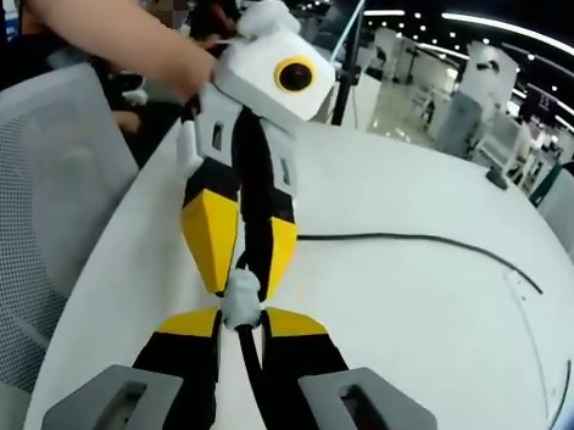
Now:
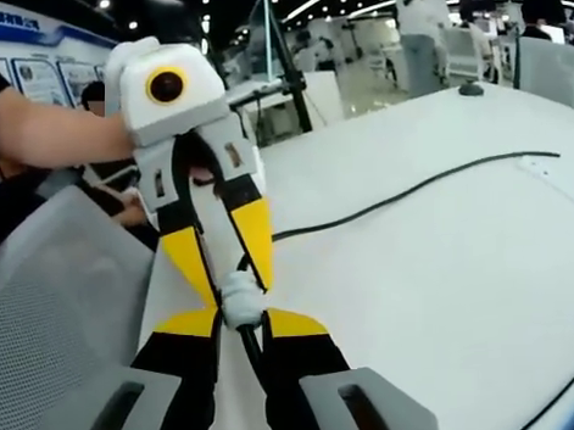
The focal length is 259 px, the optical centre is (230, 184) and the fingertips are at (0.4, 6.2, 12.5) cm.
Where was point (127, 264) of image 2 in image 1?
[105, 168]
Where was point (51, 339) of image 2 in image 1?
out of view
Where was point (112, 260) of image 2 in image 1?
[91, 154]
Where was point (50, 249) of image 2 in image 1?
[33, 122]
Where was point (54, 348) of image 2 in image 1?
out of view
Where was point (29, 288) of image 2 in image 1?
out of view
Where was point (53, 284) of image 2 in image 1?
[20, 159]
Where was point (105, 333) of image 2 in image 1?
[55, 223]
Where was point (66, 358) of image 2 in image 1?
[8, 237]
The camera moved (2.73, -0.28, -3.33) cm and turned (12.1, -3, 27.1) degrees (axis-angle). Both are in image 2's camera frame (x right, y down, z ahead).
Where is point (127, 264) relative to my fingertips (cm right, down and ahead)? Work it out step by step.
Same point in image 1: (105, 168)
Lens distortion: too large to triangulate
Depth by eye: about 32.9 cm
Right of the camera: about -14.4 cm
Down from the camera: about 11.3 cm
From the fingertips = (right, down, depth) - fingertips = (-14.4, 11.3, 32.9) - (0.4, 6.2, 12.5) = (-14.8, 5.1, 20.4) cm
Between the fingers? no
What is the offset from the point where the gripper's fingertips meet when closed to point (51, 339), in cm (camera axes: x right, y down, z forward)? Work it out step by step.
Same point in image 1: out of view, so can't triangulate
Depth by eye: about 17.4 cm
Right of the camera: about -17.6 cm
Down from the camera: about 15.3 cm
From the fingertips = (right, down, depth) - fingertips = (-17.6, 15.3, 17.4) - (0.4, 6.2, 12.5) = (-18.0, 9.1, 4.9) cm
Between the fingers? no
